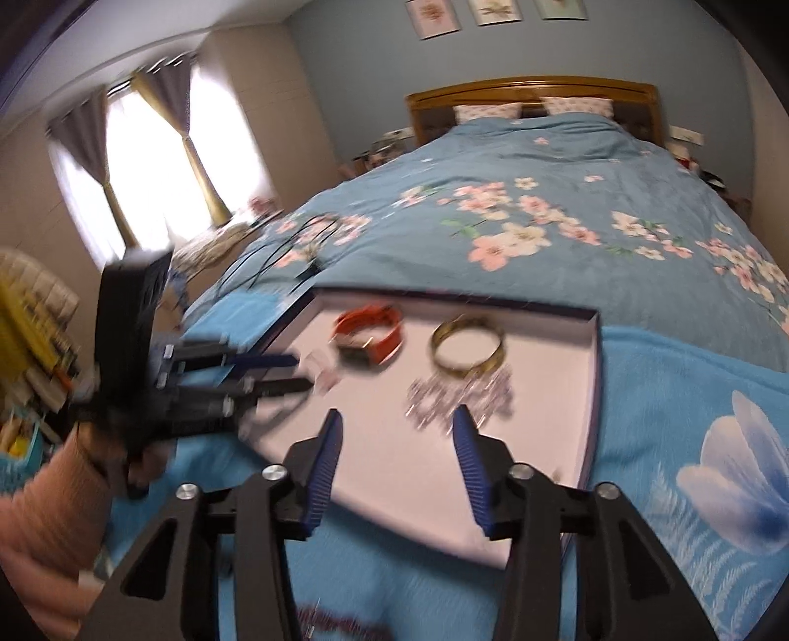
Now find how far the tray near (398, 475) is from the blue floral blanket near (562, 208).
68.2 centimetres
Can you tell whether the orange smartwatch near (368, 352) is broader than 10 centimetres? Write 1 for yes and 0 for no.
0
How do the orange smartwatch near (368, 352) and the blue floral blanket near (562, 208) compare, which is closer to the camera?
the orange smartwatch
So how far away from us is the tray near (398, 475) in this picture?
18.2 centimetres
